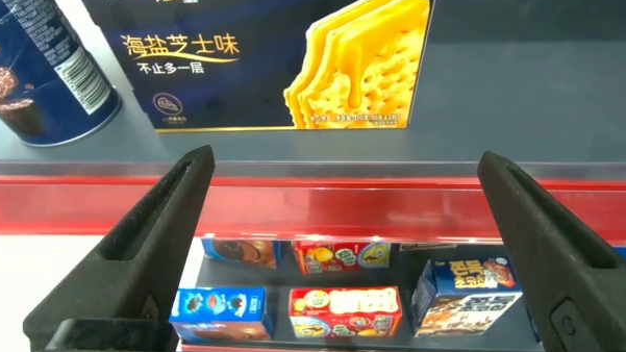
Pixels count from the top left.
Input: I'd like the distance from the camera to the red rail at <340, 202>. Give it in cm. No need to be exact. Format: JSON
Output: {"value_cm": 20}
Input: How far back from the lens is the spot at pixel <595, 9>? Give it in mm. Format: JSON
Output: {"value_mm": 288}
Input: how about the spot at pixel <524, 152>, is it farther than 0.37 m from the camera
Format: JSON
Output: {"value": false}
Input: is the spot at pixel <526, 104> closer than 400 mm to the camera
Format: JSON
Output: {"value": true}
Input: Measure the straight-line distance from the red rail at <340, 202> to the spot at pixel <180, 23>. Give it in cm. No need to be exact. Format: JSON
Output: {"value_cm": 13}
